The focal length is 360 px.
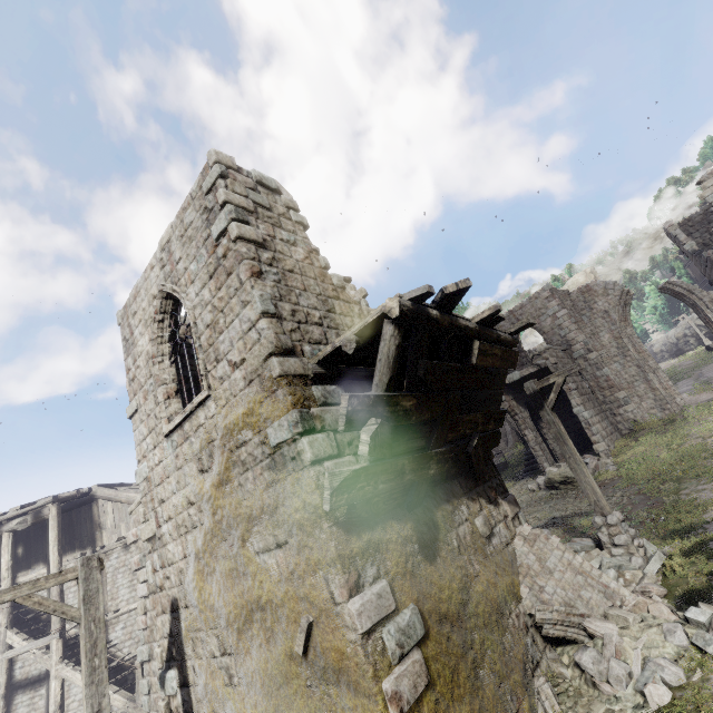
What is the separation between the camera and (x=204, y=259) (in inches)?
284

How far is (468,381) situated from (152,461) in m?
7.29

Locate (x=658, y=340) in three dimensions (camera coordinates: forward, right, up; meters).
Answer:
(60.84, 51.62, 2.76)

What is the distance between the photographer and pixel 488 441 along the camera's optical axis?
8.30 metres

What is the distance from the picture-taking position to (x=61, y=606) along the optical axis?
5.44m

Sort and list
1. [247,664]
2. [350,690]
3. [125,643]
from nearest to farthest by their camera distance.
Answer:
[350,690] < [247,664] < [125,643]

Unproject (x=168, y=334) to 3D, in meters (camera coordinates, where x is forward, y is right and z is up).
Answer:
(8.53, -4.49, 0.52)

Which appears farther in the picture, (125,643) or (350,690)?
(125,643)

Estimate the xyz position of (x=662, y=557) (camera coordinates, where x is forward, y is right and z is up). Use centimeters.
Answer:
(781, 670, -440)

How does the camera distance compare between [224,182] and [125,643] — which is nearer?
[224,182]

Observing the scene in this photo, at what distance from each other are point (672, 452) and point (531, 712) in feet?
45.0

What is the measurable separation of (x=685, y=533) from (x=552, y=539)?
3706mm

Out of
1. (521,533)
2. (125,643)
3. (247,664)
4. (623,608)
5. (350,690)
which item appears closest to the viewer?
(350,690)

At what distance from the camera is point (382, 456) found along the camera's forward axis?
15.6 feet

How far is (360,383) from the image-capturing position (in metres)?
6.71

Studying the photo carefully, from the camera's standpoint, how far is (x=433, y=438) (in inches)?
240

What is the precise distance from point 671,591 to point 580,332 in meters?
19.8

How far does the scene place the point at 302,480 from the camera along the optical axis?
491 cm

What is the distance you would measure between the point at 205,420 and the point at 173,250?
418cm

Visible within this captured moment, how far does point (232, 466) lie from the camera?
6.06 metres

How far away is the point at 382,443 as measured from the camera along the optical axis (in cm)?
471

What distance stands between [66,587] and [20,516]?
404 cm

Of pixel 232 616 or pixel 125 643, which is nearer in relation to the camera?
pixel 232 616
